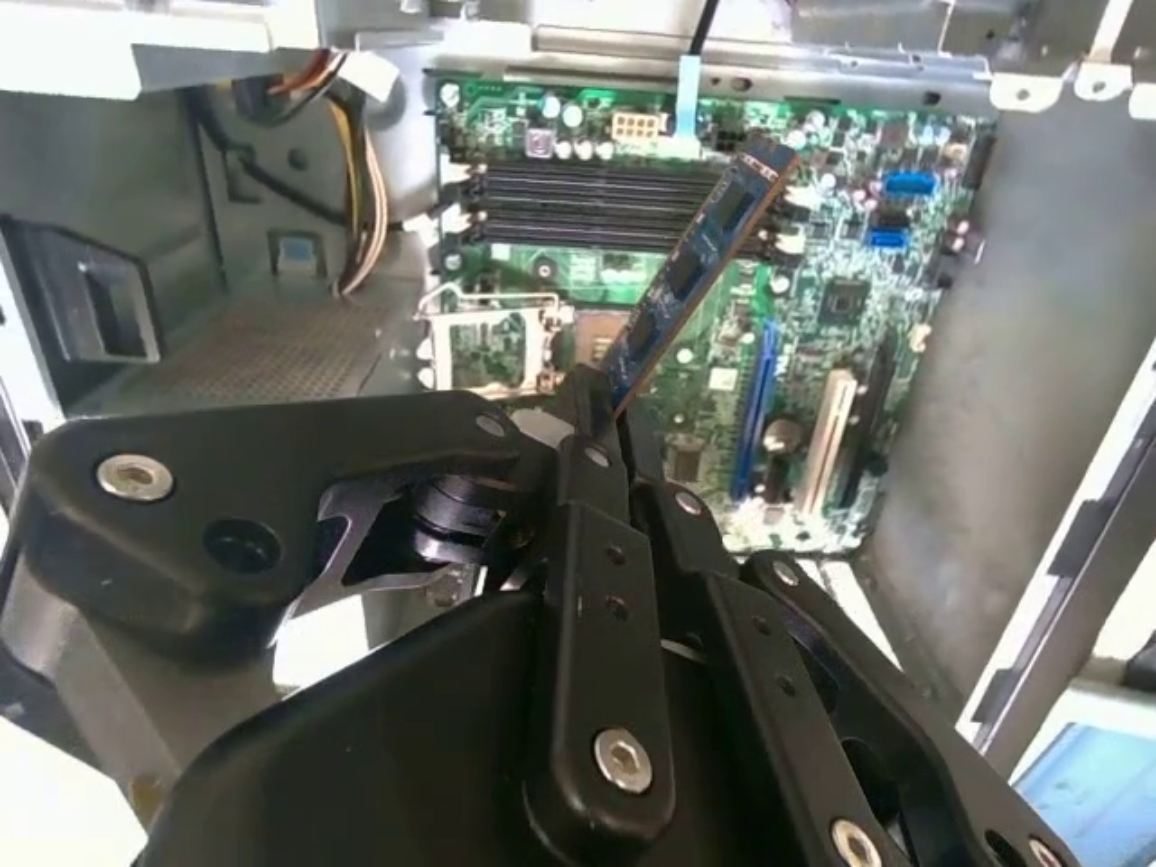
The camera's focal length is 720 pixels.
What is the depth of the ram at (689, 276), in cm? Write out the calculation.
Real size: about 5.9 cm
Edges: (613, 393), (776, 143)
Size in pixels = sqrt((776 - 613)^2 + (393 - 143)^2) = 298 px
Distance from the camera = focal length * real size / size in pixels = 720 * 5.9 / 298 = 14.3 cm
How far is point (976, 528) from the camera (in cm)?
32.1
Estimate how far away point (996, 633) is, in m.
0.30
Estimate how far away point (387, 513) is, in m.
0.10
